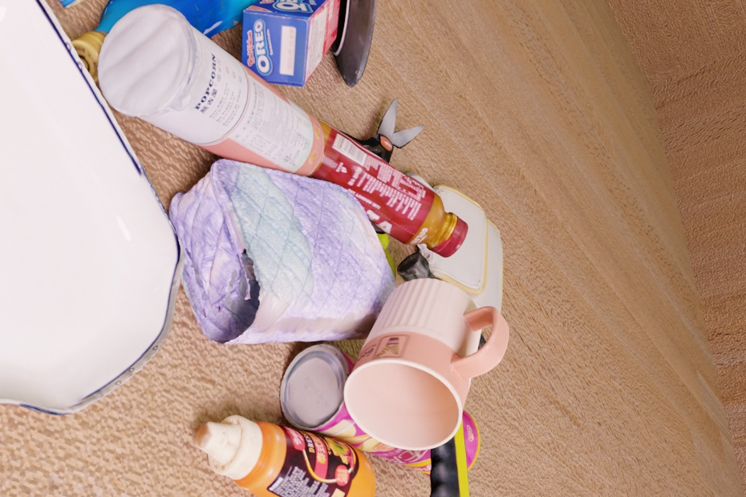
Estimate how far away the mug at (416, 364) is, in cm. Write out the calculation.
Opposite edges: (461, 289), (378, 441)
Physical span across the line of sight ≈ 12.7 cm
Span in pixels = √((461 − 378)² + (441 − 289)²) = 173 px
Focal length ≈ 740 px
Depth = focal length × physical span ÷ span in pixels = 740 × 12.7 ÷ 173 = 54.3 cm
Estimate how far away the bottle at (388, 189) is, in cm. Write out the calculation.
Opposite edges: (322, 154), (461, 245)
Physical span across the line of sight ≈ 15.3 cm
Span in pixels = √((461 − 322)² + (245 − 154)²) = 166 px
Depth = focal length × physical span ÷ span in pixels = 740 × 15.3 ÷ 166 = 68.2 cm
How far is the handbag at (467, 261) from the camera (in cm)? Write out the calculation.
Opposite edges: (433, 187), (500, 310)
Physical span across the line of sight ≈ 16.4 cm
Span in pixels = √((500 − 433)² + (310 − 187)²) = 140 px
Depth = focal length × physical span ÷ span in pixels = 740 × 16.4 ÷ 140 = 86.7 cm
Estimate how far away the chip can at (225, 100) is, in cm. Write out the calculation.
Opposite edges: (101, 47), (323, 144)
Physical span across the line of sight ≈ 17.9 cm
Span in pixels = √((323 − 101)² + (144 − 47)²) = 242 px
Depth = focal length × physical span ÷ span in pixels = 740 × 17.9 ÷ 242 = 54.7 cm
